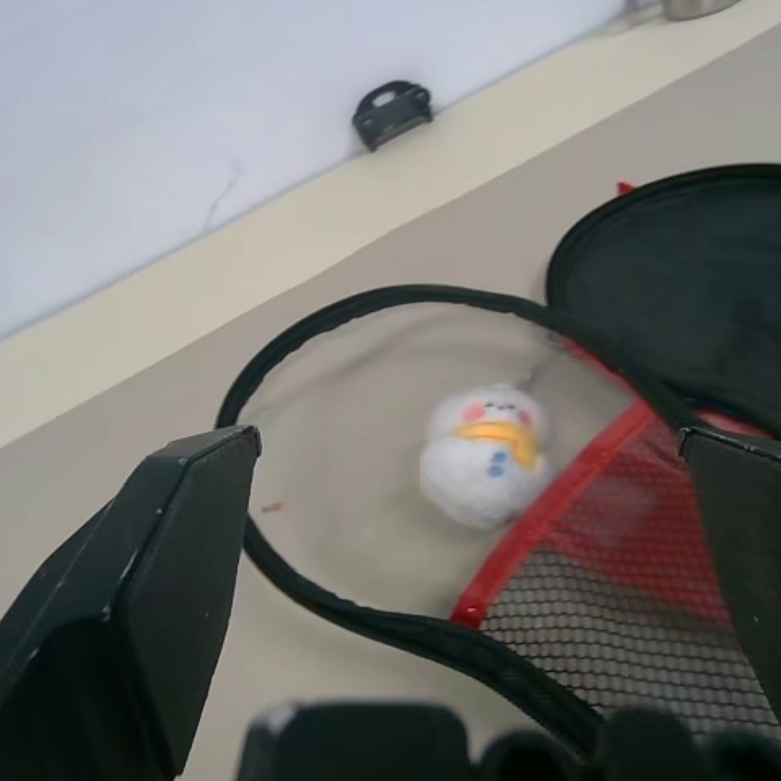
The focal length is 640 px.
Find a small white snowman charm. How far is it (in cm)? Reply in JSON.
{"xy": [484, 454], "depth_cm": 25.4}
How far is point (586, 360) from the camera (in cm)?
31.2
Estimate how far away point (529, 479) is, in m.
0.253
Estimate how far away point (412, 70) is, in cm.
62.8
